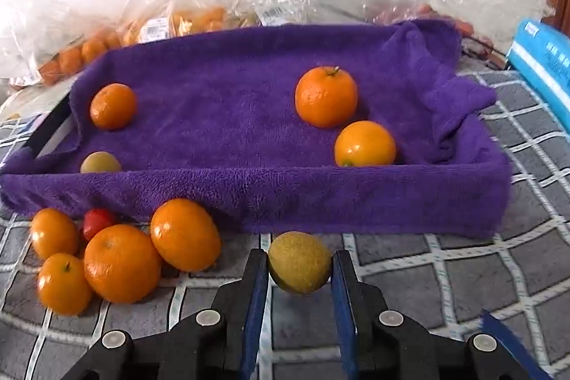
Measured lengthwise in real life, which is shorter, the small yellow-green fruit at (297, 256) or the orange at (123, 263)?
Answer: small yellow-green fruit
The purple towel at (216, 133) stays where it is. Does the orange at (123, 263) need to be moved left or right to reach it?
Answer: right
which way does the small yellow-green fruit at (297, 256) need to move to get to the orange at (123, 263)? left or right?
Answer: left
Looking at the purple towel at (216, 133), would the orange at (123, 263) have to come closer to the camera or go farther from it to end up there?
Answer: farther
Which way does the small yellow-green fruit at (297, 256) need to move relative to the camera to reach the purple towel at (216, 133), farther or closer?
Answer: farther
Up or down in the image: which way must the purple towel at (216, 133) move to reach the small yellow-green fruit at (297, 256)?
Answer: down
Relative to the orange at (123, 263), is the purple towel at (216, 133) up or down in the image?
Answer: up
